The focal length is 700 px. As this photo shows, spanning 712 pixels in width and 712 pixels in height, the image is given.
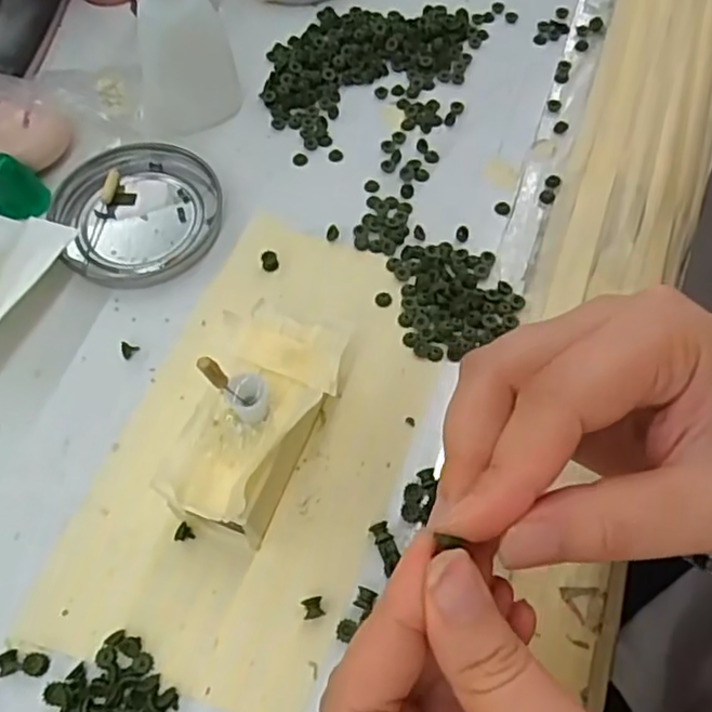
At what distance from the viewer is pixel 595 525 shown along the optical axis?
0.169m

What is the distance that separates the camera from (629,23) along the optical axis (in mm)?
384

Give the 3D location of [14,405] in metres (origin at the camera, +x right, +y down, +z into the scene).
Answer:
(-0.141, 0.020, 0.288)

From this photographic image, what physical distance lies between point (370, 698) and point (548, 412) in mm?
76

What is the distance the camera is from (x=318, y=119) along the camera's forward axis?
359 millimetres

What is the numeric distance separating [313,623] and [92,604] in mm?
80

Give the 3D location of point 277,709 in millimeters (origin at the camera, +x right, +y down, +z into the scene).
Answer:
(-26, 119, 235)

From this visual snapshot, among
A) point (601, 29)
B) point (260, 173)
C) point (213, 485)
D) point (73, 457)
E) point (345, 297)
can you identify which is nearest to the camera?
point (213, 485)

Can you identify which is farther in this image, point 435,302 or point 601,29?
point 601,29

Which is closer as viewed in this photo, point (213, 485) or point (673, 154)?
point (213, 485)

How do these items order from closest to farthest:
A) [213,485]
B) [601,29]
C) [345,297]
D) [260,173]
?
[213,485] → [345,297] → [260,173] → [601,29]

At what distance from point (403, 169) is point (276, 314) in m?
0.116

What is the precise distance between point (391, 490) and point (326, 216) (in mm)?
136

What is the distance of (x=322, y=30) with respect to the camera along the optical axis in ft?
1.280

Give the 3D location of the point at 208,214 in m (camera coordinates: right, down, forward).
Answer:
(-0.070, -0.067, 0.331)

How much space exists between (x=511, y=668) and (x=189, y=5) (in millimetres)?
301

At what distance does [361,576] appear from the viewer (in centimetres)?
25.2

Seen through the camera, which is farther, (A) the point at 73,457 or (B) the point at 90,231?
(B) the point at 90,231

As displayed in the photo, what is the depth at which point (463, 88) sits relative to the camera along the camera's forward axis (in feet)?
1.207

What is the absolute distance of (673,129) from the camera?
1.118ft

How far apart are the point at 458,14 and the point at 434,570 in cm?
33.7

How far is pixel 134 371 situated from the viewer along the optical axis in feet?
0.970

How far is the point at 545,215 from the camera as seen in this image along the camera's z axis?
0.329m
